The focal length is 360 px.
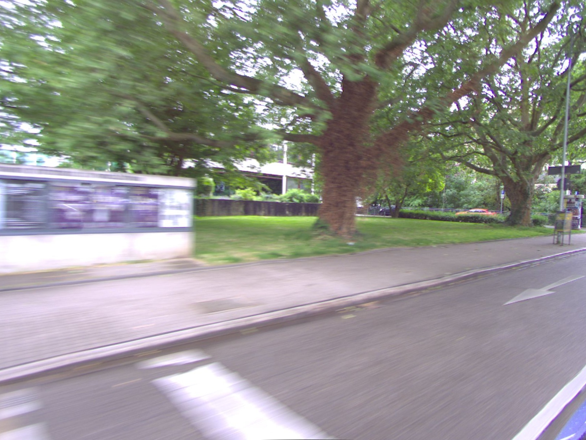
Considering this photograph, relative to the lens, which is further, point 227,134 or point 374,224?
point 374,224

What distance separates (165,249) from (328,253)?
4.15 metres

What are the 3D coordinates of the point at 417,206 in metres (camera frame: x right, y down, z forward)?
(16.91, -1.74, 48.61)

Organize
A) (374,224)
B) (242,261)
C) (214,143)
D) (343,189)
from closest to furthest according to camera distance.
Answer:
(242,261), (343,189), (214,143), (374,224)

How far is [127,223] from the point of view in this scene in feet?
25.4

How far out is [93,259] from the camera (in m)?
7.32

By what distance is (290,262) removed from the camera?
866 centimetres

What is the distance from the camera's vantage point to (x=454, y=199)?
154 ft

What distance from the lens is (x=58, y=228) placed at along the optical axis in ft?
23.0

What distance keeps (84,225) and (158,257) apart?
1.55m

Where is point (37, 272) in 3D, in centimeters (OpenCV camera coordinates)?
(-447, 88, 659)

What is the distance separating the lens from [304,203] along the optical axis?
34.8 meters

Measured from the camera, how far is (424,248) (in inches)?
483

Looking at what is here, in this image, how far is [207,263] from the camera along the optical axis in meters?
7.81

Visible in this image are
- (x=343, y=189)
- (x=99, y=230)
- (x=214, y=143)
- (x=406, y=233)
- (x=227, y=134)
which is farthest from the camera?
(x=406, y=233)

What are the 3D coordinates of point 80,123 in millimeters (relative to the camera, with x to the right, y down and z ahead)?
(-4794, -2106, 8392)

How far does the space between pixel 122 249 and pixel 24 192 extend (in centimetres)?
190

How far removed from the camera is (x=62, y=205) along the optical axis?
702 cm

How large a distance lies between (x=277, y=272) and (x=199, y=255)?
2.11 metres

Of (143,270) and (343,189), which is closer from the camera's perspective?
(143,270)

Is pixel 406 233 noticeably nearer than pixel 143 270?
No

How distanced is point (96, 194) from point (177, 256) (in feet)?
6.77

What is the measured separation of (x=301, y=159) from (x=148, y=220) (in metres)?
12.1
